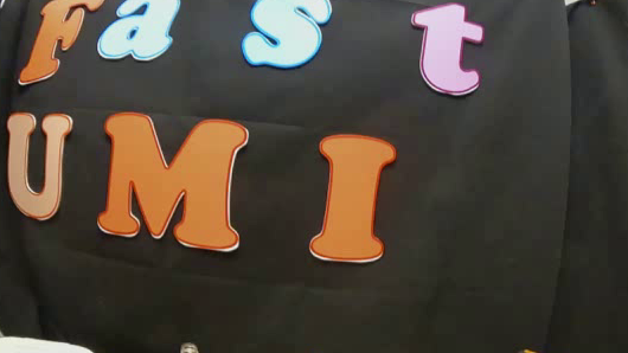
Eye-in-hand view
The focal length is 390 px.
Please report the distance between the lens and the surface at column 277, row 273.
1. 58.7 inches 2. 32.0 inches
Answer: 2
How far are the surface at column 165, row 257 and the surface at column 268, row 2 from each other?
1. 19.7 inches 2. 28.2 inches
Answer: 2
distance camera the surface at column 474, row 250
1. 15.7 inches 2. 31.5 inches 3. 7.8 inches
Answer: 2
